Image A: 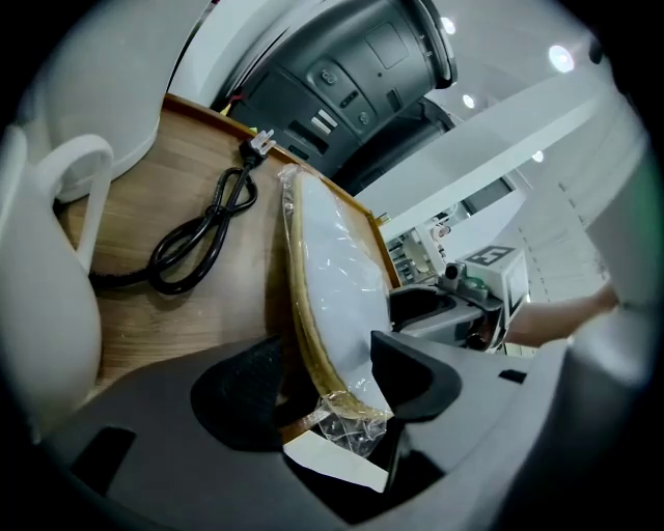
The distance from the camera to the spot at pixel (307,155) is 61.0 cm.
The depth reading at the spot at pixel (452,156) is 48.1 cm.
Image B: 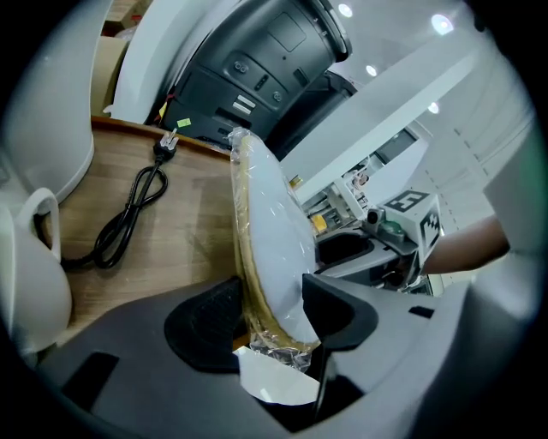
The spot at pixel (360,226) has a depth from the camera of 18.6 cm.
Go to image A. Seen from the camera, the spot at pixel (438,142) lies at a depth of 52.1 cm.
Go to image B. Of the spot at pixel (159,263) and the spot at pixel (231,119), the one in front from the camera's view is the spot at pixel (159,263).
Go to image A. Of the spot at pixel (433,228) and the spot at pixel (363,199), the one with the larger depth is the spot at pixel (433,228).
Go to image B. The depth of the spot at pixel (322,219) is 165.9 cm.
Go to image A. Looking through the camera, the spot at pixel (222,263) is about 9.8 cm away.
